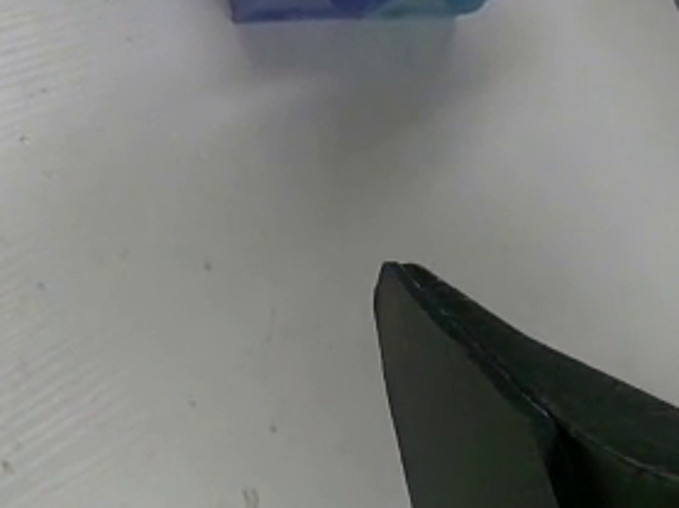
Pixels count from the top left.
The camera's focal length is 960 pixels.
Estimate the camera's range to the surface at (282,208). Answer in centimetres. 38.3
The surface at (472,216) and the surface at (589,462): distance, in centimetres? 38.8
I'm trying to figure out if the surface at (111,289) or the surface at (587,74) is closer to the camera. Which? surface at (111,289)
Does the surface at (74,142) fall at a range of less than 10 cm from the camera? no
